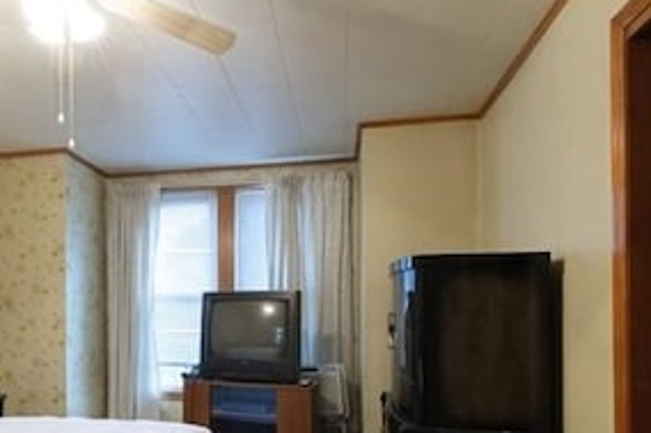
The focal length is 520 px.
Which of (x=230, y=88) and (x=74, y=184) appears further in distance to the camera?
(x=74, y=184)

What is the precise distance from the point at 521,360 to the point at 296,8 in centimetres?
173

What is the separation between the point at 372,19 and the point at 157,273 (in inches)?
110

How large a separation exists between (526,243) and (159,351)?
293cm

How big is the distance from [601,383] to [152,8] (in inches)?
78.7

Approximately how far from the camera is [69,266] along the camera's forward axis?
12.2 feet

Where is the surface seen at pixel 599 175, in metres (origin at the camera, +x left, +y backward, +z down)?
(-0.88, -2.13, -0.10)

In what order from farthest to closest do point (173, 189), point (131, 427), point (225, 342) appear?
point (173, 189), point (225, 342), point (131, 427)

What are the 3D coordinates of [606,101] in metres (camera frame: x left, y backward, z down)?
(-0.88, -2.12, -0.34)

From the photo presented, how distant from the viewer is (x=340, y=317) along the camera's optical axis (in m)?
4.18

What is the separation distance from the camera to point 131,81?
2827 millimetres

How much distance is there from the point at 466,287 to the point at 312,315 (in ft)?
6.39

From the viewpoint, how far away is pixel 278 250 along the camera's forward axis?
14.1 ft

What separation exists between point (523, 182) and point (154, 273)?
285 centimetres

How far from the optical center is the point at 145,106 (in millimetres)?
3161

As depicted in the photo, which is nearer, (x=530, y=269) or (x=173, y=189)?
(x=530, y=269)

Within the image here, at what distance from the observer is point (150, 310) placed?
13.9 feet

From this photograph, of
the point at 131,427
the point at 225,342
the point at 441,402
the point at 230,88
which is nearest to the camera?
the point at 131,427

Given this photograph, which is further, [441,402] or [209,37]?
[441,402]

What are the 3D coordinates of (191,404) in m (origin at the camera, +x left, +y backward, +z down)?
(0.97, -3.46, 1.35)

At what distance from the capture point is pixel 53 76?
2.67 meters

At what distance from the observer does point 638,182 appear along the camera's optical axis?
6.26 feet

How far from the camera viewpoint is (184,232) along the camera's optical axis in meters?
4.46
